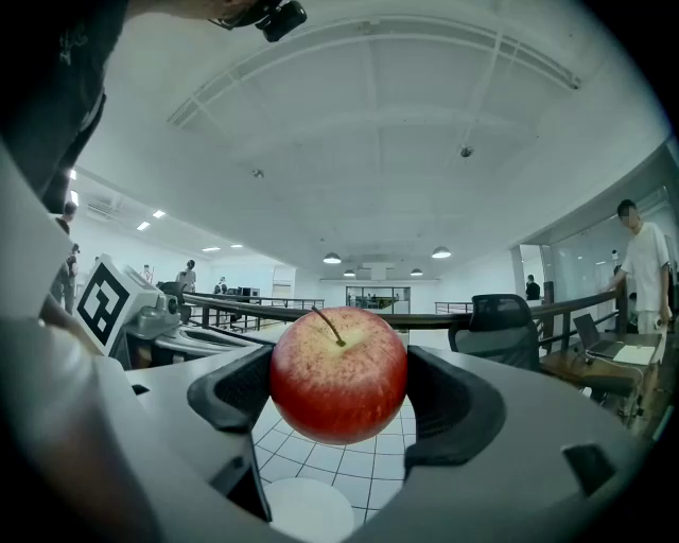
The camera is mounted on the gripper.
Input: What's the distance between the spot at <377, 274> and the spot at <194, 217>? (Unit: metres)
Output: approximately 5.85 meters
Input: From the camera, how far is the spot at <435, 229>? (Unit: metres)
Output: approximately 4.31 meters
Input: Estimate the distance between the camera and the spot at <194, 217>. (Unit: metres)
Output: approximately 2.13 meters
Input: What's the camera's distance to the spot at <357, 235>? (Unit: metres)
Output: approximately 5.05 meters
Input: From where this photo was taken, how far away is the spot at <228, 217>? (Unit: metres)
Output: approximately 2.73 meters
